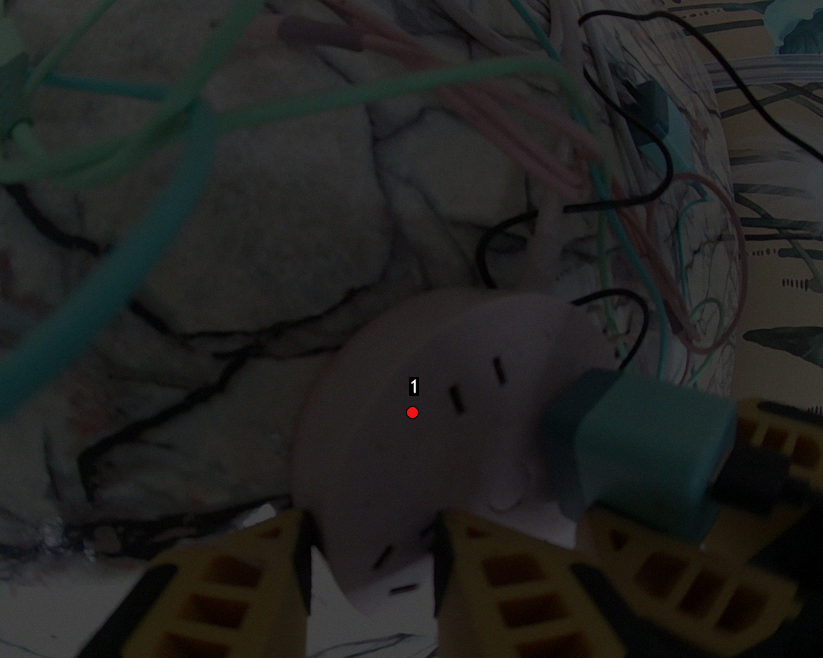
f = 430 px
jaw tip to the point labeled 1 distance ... 1.2 inches
